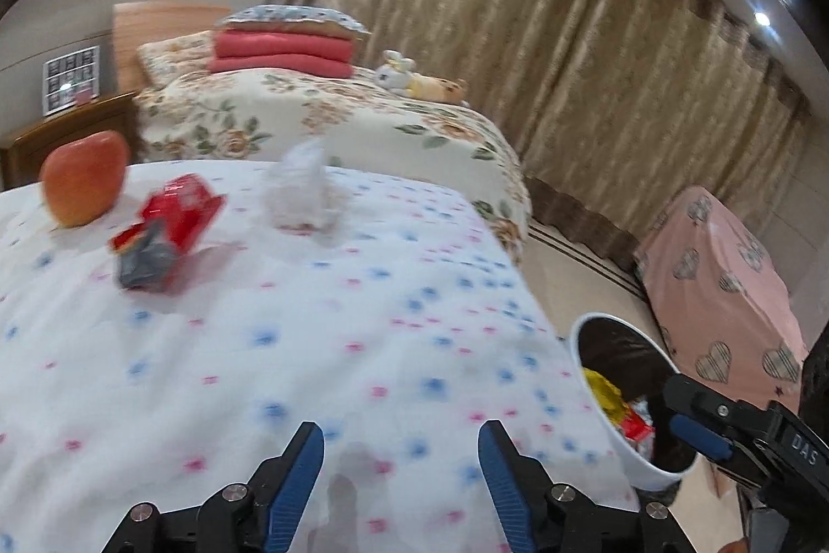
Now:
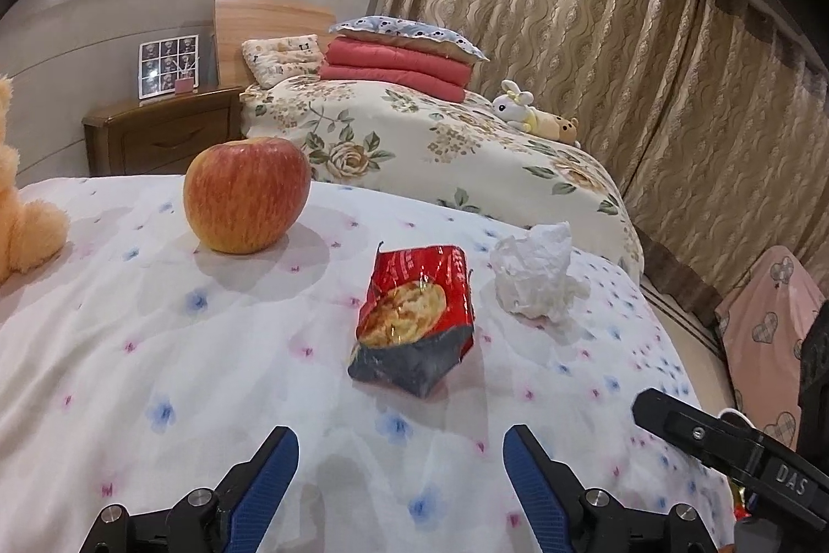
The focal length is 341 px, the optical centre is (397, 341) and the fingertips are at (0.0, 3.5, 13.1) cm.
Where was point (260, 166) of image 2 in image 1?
[81, 153]
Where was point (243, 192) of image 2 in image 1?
[72, 176]
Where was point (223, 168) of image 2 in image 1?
[61, 164]
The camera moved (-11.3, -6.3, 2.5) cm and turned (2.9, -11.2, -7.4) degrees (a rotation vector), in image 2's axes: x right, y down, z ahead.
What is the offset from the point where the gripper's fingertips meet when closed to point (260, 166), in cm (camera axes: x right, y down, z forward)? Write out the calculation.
Match in image 1: (81, 153)
Lens distortion: too large to triangulate
Estimated depth ≈ 17.4 cm
Right of the camera ≈ -8.3 cm
Down from the camera ≈ -10.6 cm
Offset = (right, down, depth) − fingertips = (-8.3, -10.6, 17.4) − (0.0, 3.5, 13.1) = (-8.3, -14.1, 4.3) cm
Is that point where the fingertips would close? no
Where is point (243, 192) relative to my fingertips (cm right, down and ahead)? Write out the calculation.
Match in image 1: (72, 176)
Lens distortion: too large to triangulate
Estimated depth ≈ 17.4 cm
Right of the camera ≈ -9.2 cm
Down from the camera ≈ -8.8 cm
Offset = (right, down, depth) − fingertips = (-9.2, -8.8, 17.4) − (0.0, 3.5, 13.1) = (-9.2, -12.3, 4.3) cm
Is that point where the fingertips would close? no
